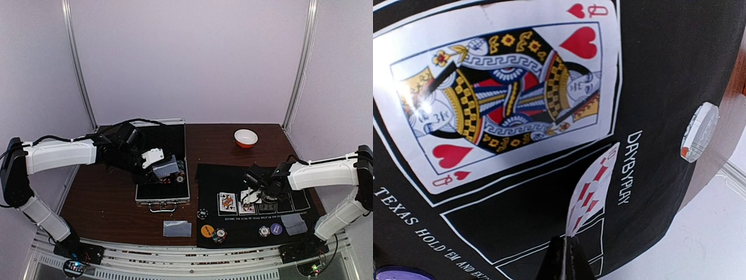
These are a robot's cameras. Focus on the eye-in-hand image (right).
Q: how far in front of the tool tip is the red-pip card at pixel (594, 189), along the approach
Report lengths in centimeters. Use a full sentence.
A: Depth-wise, along the approach, the red-pip card at pixel (594, 189) lies in front of the fingers by 3.2 centimeters.
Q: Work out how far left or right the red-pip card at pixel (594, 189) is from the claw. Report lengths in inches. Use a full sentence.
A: The lateral offset of the red-pip card at pixel (594, 189) from the gripper fingertips is 0.7 inches right.
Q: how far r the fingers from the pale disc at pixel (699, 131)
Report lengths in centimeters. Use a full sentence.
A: The pale disc at pixel (699, 131) lies roughly 14.1 centimeters from the fingertips.
